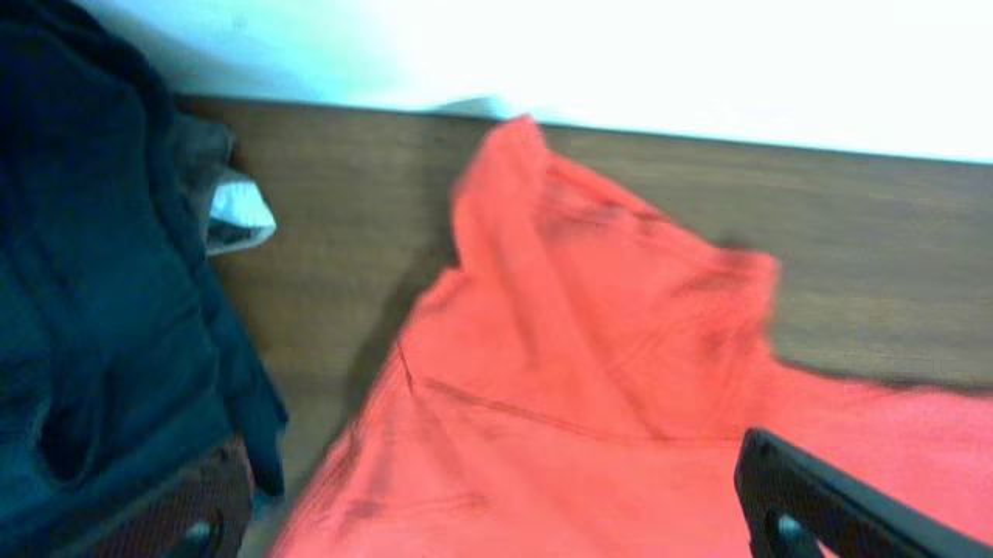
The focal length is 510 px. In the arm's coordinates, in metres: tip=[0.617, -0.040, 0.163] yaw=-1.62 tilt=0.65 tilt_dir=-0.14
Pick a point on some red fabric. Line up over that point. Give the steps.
Red fabric: pixel (584, 374)
Going straight down, the gripper lands at: (470, 406)
Error right in the picture ≈ 0.059 m
Error up in the picture ≈ 0.017 m
Picture right, in the arm's axes = (cos(yaw), sin(yaw)) = (cos(-1.62), sin(-1.62)) = (-0.049, -0.999)
Picture up, in the arm's axes = (-sin(yaw), cos(yaw)) = (0.999, -0.049)
Move = error right × picture right + error up × picture up = 0.059 × (-0.049, -0.999) + 0.017 × (0.999, -0.049) = (0.014, -0.060) m
New position = tip + move = (0.617, -0.040) + (0.014, -0.060) = (0.631, -0.100) m
Distance to move = √(0.014² + (-0.060)²) = 0.062 m
Lined up before the move (within 0.02 m)? 0.062 ≥ 0.02, so no
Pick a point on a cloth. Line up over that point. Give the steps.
Cloth: pixel (135, 382)
Going straight down, the gripper lands at: (470, 406)
Error right in the picture ≈ -0.139 m
Error up in the picture ≈ 0.010 m
Picture right, in the arm's axes = (cos(yaw), sin(yaw)) = (cos(-1.62), sin(-1.62)) = (-0.049, -0.999)
Picture up, in the arm's axes = (-sin(yaw), cos(yaw)) = (0.999, -0.049)
Move = error right × picture right + error up × picture up = -0.139 × (-0.049, -0.999) + 0.010 × (0.999, -0.049) = (0.017, 0.138) m
New position = tip + move = (0.617, -0.040) + (0.017, 0.138) = (0.634, 0.098) m
Distance to move = √(0.017² + 0.138²) = 0.139 m
Lined up before the move (within 0.02 m)? 0.139 ≥ 0.02, so no
